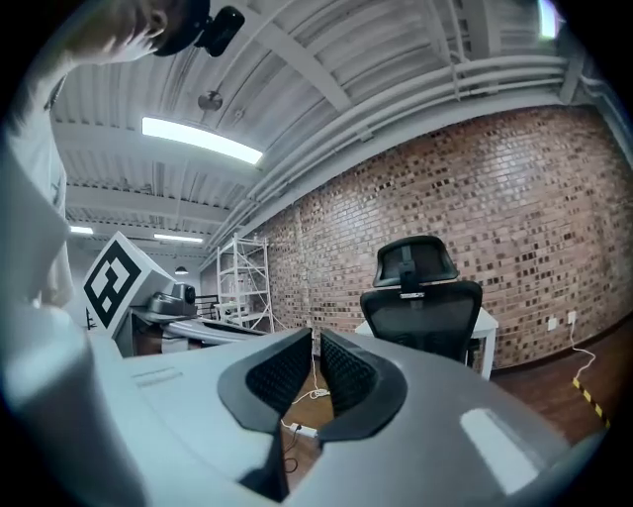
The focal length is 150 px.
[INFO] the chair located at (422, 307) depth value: 49 centimetres
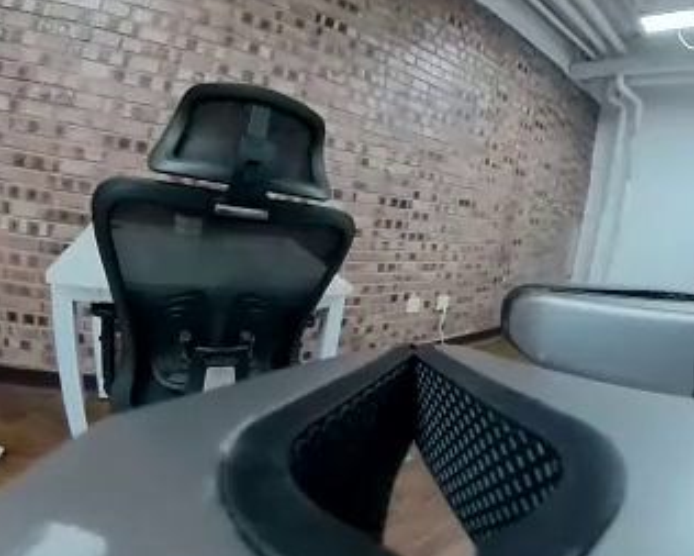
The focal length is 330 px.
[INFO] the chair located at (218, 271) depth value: 68 centimetres
